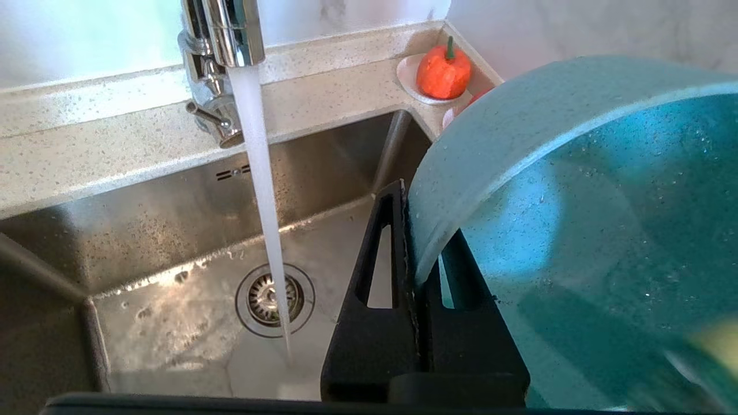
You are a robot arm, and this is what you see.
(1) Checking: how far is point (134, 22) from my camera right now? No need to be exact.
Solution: Point (134, 22) sits about 38 cm away.
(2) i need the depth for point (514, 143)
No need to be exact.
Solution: Around 9 cm.
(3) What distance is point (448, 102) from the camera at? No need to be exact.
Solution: Around 54 cm.
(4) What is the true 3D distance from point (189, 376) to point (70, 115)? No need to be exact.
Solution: Approximately 35 cm.
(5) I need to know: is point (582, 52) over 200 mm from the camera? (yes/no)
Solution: yes
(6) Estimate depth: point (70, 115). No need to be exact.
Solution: 40 cm, roughly.
